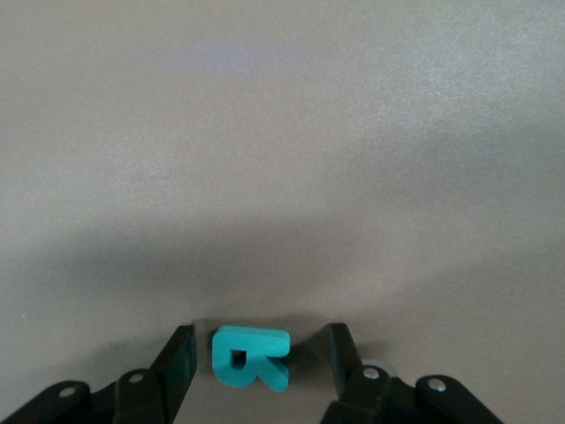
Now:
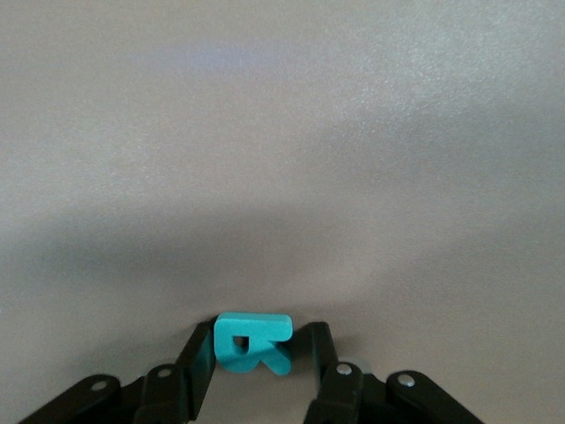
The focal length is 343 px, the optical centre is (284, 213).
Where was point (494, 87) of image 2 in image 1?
[515, 106]
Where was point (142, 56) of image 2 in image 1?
[166, 75]
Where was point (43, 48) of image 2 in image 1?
[75, 67]
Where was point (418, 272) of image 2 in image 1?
[434, 292]
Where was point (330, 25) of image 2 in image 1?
[348, 45]
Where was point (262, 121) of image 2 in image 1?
[279, 138]
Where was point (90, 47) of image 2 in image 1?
[118, 66]
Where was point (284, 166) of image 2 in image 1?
[300, 182]
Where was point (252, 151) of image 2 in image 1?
[268, 167]
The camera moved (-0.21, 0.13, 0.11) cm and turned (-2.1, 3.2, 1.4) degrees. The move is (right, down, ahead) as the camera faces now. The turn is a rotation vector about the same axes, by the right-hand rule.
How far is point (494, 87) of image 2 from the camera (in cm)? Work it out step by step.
In image 1: (515, 106)
Lens distortion: small
With the camera's turn undone = (515, 106) rotated by (2.1, -3.2, -1.4) degrees = (488, 91)
Disparity in x = 488 − 494 = -6 px, too small to triangulate
Depth ≈ 13.6 cm
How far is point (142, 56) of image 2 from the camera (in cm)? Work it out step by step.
In image 1: (166, 75)
Lens distortion: small
With the camera's turn undone = (166, 75) rotated by (2.1, -3.2, -1.4) degrees = (138, 60)
Disparity in x = 138 − 142 = -4 px, too small to triangulate
Depth ≈ 13.9 cm
